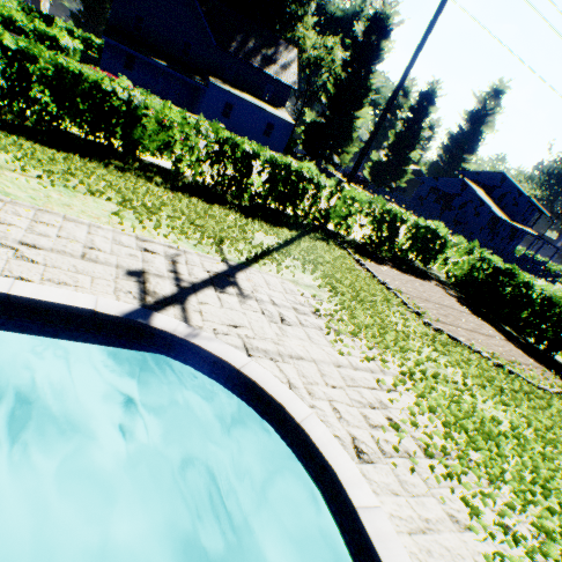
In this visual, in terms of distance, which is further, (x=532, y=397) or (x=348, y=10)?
(x=348, y=10)

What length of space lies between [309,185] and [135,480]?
35.9 ft

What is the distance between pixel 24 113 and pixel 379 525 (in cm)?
1116

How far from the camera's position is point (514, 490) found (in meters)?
4.64

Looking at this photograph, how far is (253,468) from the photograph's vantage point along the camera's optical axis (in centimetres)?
438

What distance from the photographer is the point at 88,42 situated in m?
57.5

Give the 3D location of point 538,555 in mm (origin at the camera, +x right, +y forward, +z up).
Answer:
(2650, 3821, -2854)

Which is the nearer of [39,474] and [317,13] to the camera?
[39,474]

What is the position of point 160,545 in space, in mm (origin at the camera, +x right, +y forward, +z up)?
(-1719, 4882, -3762)

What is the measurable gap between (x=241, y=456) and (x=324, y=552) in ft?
4.76

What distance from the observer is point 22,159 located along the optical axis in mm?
7093

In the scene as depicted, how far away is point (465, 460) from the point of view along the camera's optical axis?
4741 millimetres

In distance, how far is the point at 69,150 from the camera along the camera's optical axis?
891 cm

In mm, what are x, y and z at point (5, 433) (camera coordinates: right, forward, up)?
(-3589, 4435, -1983)

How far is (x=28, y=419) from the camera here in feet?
14.6

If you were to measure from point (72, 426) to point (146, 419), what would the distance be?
1007 millimetres

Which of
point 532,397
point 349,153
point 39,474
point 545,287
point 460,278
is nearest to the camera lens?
point 39,474

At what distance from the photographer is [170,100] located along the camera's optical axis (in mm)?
42064

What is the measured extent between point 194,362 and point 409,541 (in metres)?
2.86

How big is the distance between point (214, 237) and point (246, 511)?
17.4 ft

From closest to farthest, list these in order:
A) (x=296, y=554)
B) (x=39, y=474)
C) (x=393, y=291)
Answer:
(x=296, y=554)
(x=39, y=474)
(x=393, y=291)

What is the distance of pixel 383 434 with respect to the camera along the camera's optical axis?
4470 mm

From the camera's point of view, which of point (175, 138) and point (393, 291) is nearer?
point (393, 291)
